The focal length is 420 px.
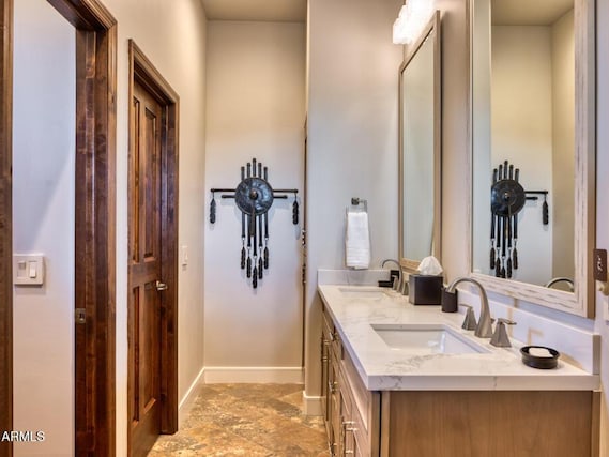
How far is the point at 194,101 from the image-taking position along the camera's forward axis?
3029 mm

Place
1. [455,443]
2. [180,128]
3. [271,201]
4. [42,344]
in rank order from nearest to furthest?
1. [455,443]
2. [42,344]
3. [180,128]
4. [271,201]

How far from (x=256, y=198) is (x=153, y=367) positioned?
4.96ft

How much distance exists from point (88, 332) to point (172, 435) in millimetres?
1286

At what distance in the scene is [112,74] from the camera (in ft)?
5.31

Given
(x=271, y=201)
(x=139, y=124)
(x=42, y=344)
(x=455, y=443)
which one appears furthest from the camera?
(x=271, y=201)

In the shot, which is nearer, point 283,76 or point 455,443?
point 455,443

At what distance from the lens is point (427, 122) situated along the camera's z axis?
237 centimetres

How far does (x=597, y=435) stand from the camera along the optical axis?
42.5 inches

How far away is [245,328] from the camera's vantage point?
137 inches

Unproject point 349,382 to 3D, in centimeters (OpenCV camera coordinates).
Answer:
(16, 56, 152)

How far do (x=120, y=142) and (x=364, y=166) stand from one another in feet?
5.40

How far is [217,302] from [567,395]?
2754 millimetres

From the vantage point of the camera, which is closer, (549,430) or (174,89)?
(549,430)

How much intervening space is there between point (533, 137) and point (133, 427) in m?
2.18

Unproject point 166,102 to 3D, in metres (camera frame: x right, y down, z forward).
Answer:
(-0.81, -0.74, 2.47)

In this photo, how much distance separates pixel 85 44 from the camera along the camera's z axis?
5.14ft

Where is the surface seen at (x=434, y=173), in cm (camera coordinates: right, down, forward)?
(70, -30, 227)

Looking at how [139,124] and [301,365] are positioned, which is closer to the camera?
[139,124]

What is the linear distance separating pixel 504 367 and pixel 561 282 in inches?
12.2

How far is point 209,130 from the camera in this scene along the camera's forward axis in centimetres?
346

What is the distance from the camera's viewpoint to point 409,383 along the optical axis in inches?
41.8

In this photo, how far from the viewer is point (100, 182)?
5.19 ft
